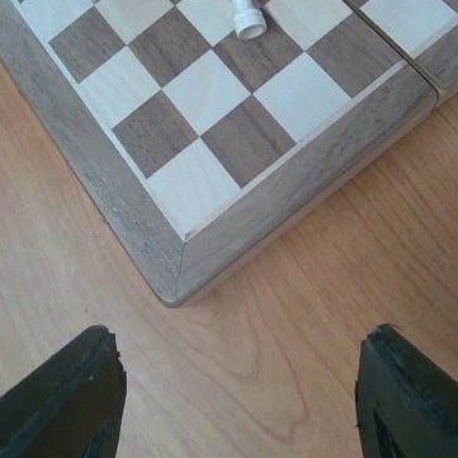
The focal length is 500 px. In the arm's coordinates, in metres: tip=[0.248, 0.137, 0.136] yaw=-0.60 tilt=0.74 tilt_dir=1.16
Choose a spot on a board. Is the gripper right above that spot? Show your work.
Board: pixel (202, 138)
Where the gripper would land: (289, 334)
Error right in the picture ≈ -0.034 m
Error up in the picture ≈ 0.082 m
Picture right, in the arm's axes = (cos(yaw), sin(yaw)) = (cos(-0.60), sin(-0.60)) = (0.825, -0.565)
Picture up, in the arm's axes = (-sin(yaw), cos(yaw)) = (0.565, 0.825)
Move = error right · picture right + error up · picture up = -0.034 · (0.825, -0.565) + 0.082 · (0.565, 0.825) = (0.018, 0.087) m
New position = tip + move = (0.248, 0.137) + (0.018, 0.087) = (0.266, 0.224) m
Distance to move = √(0.018² + 0.087²) = 0.089 m
Lined up (within 0.02 m)? 0.089 ≥ 0.02, so no
